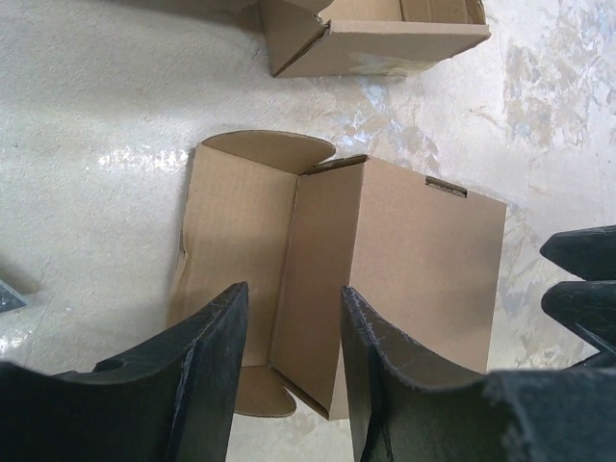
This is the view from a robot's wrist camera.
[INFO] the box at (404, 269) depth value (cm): 17
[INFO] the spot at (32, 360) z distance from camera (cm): 15
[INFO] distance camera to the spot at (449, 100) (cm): 27
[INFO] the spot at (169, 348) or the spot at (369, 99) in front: spot at (169, 348)
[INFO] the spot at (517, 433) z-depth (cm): 3
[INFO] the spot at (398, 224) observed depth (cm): 17
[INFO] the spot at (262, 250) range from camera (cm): 20
